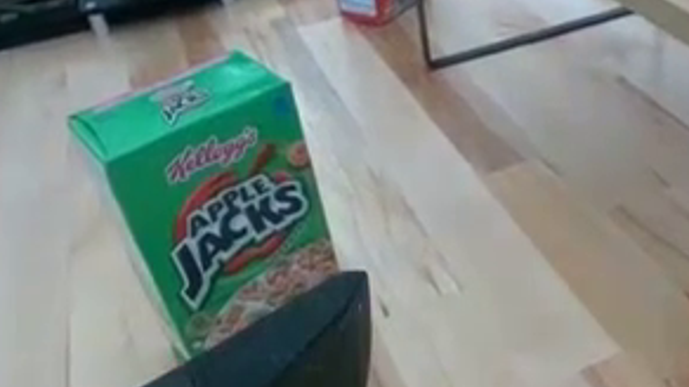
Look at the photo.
The z-distance from the camera to the green box at pixel column 222, row 208 is 31 cm.
Seen from the camera, the point at column 215, row 239 lies at a depth of 31 cm.
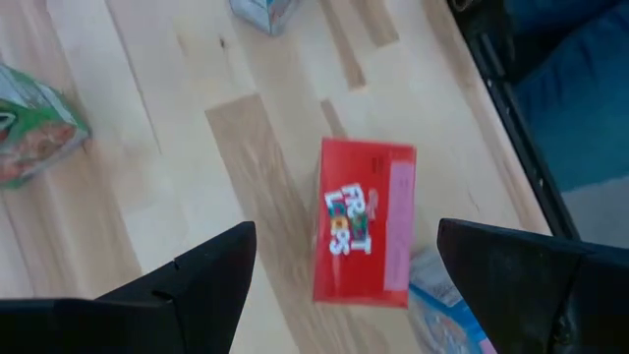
The z-distance from the camera to the point at column 397, row 87 is 28 cm.
Seen from the camera, the red cereal box at pixel column 363, row 221 lies at a depth of 14 cm.
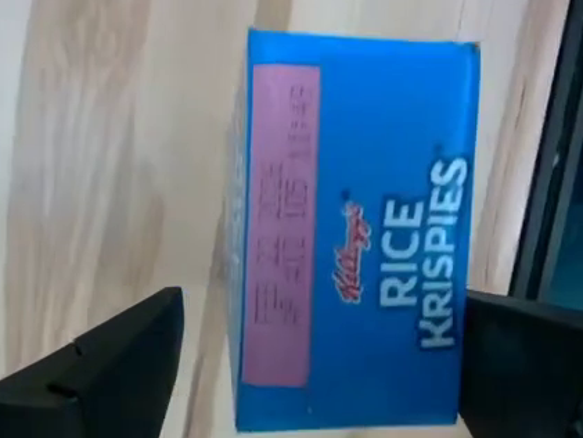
The z-distance from the camera to the point at column 312, row 334 is 7 cm.
Seen from the camera, the blue box at pixel column 353, row 232 lies at a depth of 7 cm.
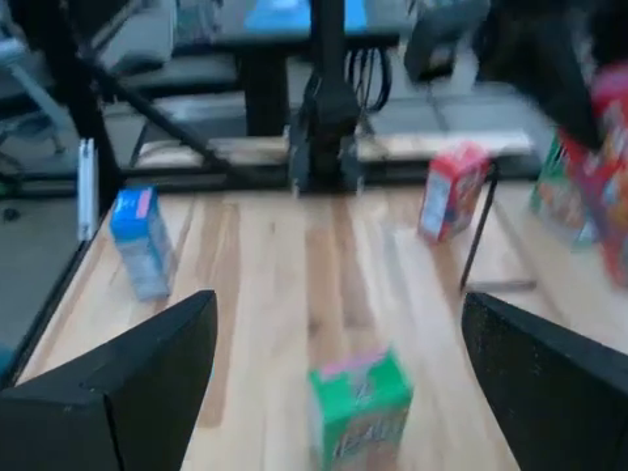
The z-distance from the camera to the blue box at pixel column 141, row 241 is 48 cm.
Seen from the camera, the green cereal box at pixel column 363, row 402 lies at a depth of 31 cm.
